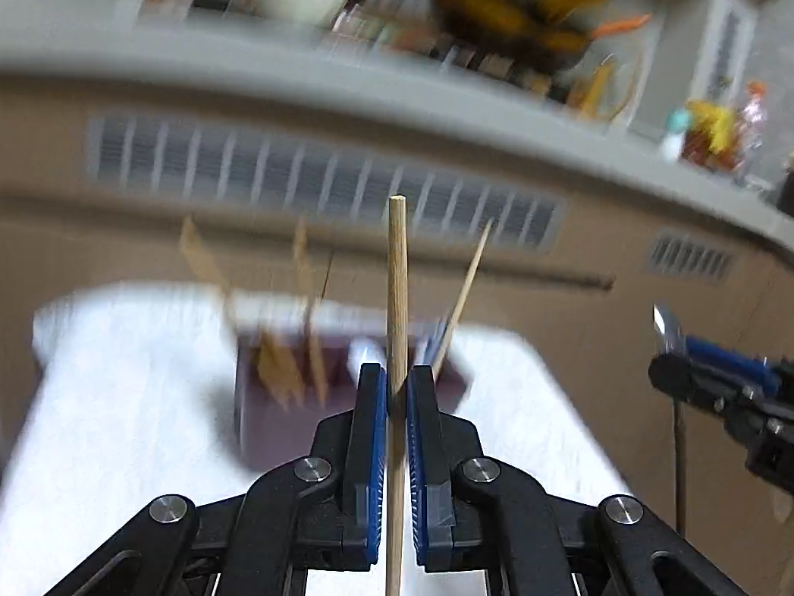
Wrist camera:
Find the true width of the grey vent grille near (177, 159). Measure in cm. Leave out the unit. 7.9
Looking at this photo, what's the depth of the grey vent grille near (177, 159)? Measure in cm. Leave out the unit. 45.3
